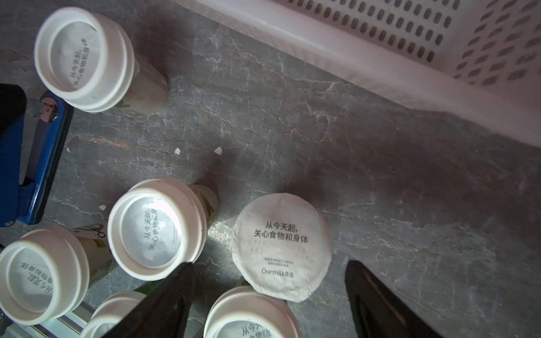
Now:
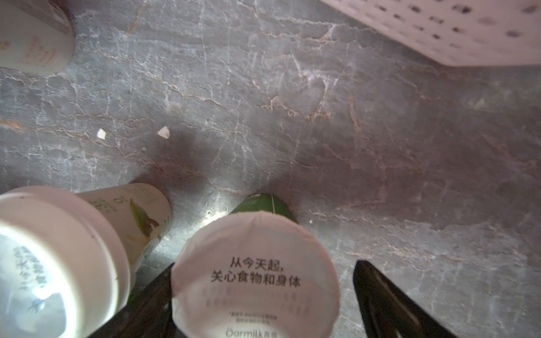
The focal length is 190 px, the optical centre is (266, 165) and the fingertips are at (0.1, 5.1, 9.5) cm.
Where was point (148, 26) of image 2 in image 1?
[214, 84]
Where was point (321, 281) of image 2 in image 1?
[321, 241]
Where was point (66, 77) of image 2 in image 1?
[160, 115]
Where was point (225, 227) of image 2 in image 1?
[264, 202]
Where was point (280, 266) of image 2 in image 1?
[295, 229]
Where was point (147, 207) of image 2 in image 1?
[208, 198]
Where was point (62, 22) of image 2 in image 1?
[164, 83]
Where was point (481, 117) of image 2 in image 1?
[443, 143]
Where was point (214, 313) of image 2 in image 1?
[255, 257]
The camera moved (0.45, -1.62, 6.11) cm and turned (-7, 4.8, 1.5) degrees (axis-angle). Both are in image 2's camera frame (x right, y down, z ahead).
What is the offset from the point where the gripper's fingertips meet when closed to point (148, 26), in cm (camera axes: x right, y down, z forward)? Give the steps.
Match in image 1: (214, 84)
Lens distortion: small
Corrected for the turn = (214, 84) rotated by (7, -4.8, -1.5) degrees = (190, 54)
Shift in x = 190 - 148 = 42 px
Pixels from centre = 190 - 266 = -76 px
Depth = (focal length * move right - pixels from centre * move ahead) / shift = (190 * 0.45 - (-76) * 6.11) / 42 = (85.5 - (-464.36)) / 42 = 549.86 / 42 = 13.1 cm
Right of the camera ≈ -8.2 cm
Down from the camera ≈ -8.9 cm
From the fingertips = (right, down, depth) - fingertips = (-8.2, -8.9, 13.1) - (0.1, 5.1, 9.5) = (-8.3, -14.0, 3.6) cm
Between the fingers? no
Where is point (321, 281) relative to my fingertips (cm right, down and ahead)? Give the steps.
Match in image 1: (321, 241)
Lens distortion: small
Corrected for the turn = (321, 241) rotated by (7, -4.8, -1.5) degrees = (304, 213)
Shift in y = 213 - 281 = -68 px
Pixels from centre = 213 - 165 = 48 px
Depth = (focal length * move down - pixels from centre * move ahead) / shift = (190 * (-1.62) - 48 * 6.11) / (-68) = (-307.8 - 293.28) / (-68) = -601.08 / (-68) = 8.8 cm
Right of the camera ≈ 2.5 cm
Down from the camera ≈ 5.0 cm
From the fingertips = (right, down, depth) - fingertips = (2.5, 5.0, 8.8) - (0.1, 5.1, 9.5) = (2.4, -0.1, -0.7) cm
Between the fingers? maybe
